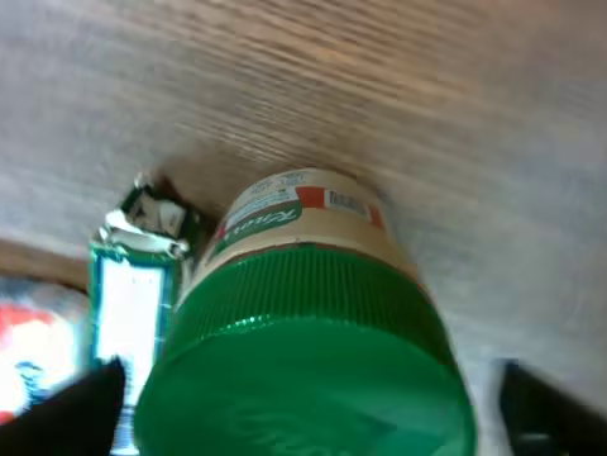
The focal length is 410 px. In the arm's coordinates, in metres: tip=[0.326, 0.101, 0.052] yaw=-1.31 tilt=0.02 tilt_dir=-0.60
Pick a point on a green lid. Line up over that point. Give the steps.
Green lid: at (305, 355)
Where the gripper would land: (311, 377)
Gap right in the image: about -0.001 m
Gap up in the image: about 0.024 m
Image right, in the arm's axes = (cos(yaw), sin(yaw)) = (cos(-1.31), sin(-1.31)) = (0.258, -0.966)
Image up, in the arm's axes = (-sin(yaw), cos(yaw)) = (0.966, 0.258)
Move = gap right * image right + gap up * image up = -0.001 * (0.258, -0.966) + 0.024 * (0.966, 0.258) = (0.023, 0.007) m
Goal = tip + move = (0.326, 0.101) + (0.023, 0.007) = (0.349, 0.108) m
Distance to move = sqrt(0.023^2 + 0.007^2) = 0.024 m
Lined up before moving (within 0.02 m)? 0.024 >= 0.02, so no
